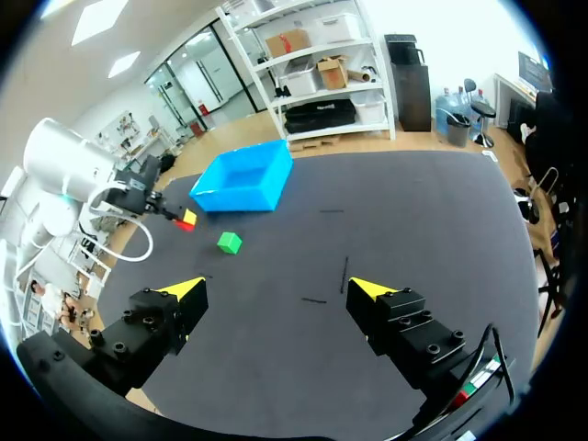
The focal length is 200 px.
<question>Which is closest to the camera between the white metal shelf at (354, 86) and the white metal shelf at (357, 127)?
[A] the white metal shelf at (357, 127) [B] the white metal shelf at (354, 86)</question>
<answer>B</answer>
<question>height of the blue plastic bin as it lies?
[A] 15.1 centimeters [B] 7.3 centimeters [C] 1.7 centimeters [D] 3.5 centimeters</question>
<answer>B</answer>
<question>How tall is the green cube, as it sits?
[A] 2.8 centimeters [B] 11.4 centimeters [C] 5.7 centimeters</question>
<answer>A</answer>
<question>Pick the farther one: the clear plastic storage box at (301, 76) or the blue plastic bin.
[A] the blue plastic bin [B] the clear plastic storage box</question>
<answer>B</answer>
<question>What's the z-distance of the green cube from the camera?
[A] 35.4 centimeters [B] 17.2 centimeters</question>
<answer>A</answer>
